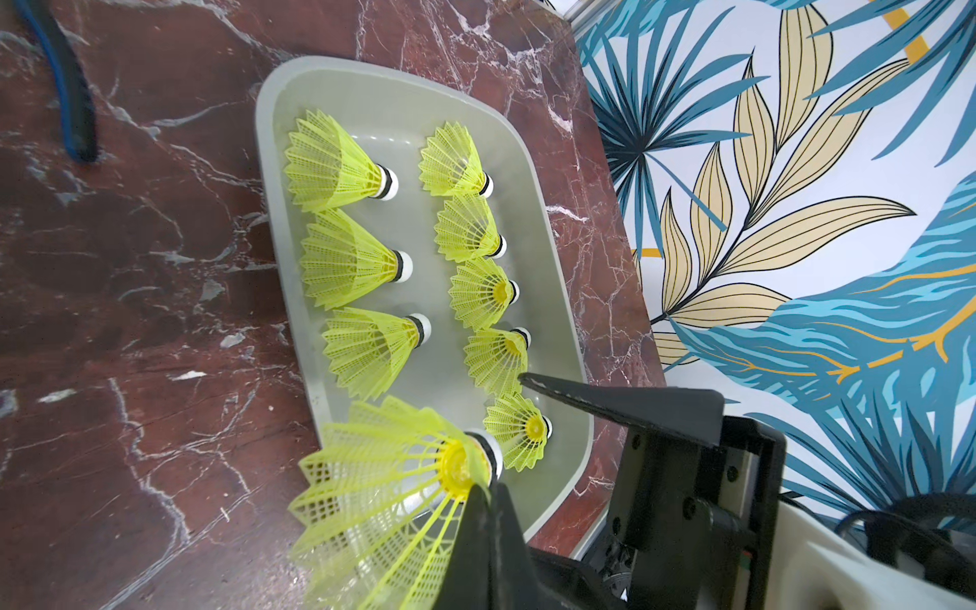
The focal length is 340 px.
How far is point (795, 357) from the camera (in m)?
0.546
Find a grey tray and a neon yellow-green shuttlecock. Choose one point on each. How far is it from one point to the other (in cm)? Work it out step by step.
Grey tray: at (388, 107), depth ≈ 28.5 cm
Neon yellow-green shuttlecock: at (452, 174), depth ≈ 33.0 cm
Difference in the image plane ≈ 6.2 cm
Depth difference = 33.0 - 28.5 = 4.5 cm
Straight-line distance = sqrt(difference in the image plane^2 + depth difference^2) = sqrt(6.2^2 + 4.5^2) = 7.7 cm
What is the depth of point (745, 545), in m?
0.126
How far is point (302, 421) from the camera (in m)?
0.237
